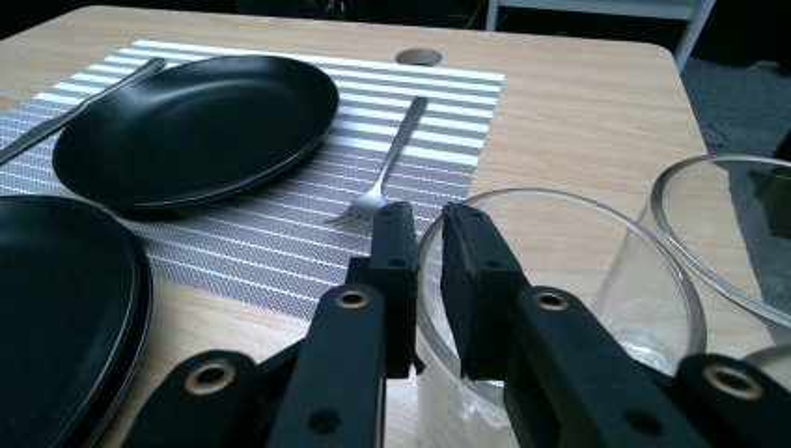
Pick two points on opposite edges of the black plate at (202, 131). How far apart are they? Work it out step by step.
Actual span: about 20.2 cm
Edges: (54, 168), (336, 98)
Span in the image = sqrt((336 - 54)^2 + (168 - 98)^2) = 291 px
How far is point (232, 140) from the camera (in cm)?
31.9
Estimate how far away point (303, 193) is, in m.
0.284
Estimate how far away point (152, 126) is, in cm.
34.0
